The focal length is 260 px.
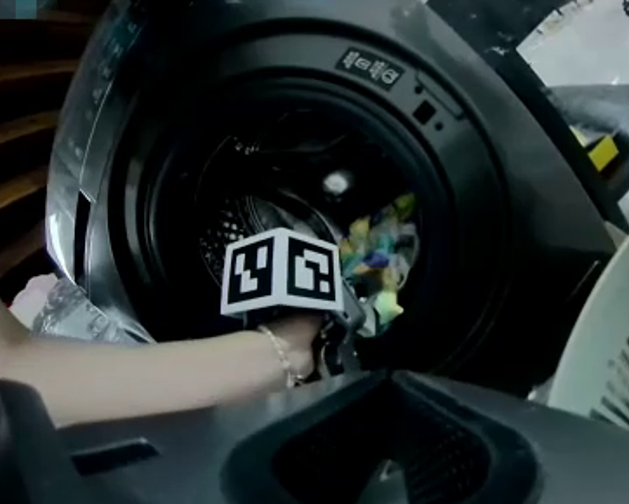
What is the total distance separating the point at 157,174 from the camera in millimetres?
287

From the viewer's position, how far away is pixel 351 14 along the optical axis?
18.2cm

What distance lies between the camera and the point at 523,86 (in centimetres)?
27.6

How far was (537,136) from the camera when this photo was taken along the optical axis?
19.2 centimetres

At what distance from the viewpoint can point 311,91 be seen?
0.226 meters

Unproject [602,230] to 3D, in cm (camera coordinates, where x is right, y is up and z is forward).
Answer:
(36.9, 2.6, 20.9)

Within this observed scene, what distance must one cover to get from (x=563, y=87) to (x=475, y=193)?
3.325 feet

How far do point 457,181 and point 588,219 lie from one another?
0.646 feet

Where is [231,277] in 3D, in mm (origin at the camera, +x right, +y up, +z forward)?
(-74, -22, 242)

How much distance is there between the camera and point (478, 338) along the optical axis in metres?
0.289

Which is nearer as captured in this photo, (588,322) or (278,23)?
(588,322)

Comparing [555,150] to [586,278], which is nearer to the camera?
[555,150]

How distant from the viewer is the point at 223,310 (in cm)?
23.5

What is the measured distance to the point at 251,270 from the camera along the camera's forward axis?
23.1 cm

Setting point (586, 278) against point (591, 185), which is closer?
point (586, 278)

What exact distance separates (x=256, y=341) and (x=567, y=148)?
0.551 meters

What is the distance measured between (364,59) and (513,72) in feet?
0.912
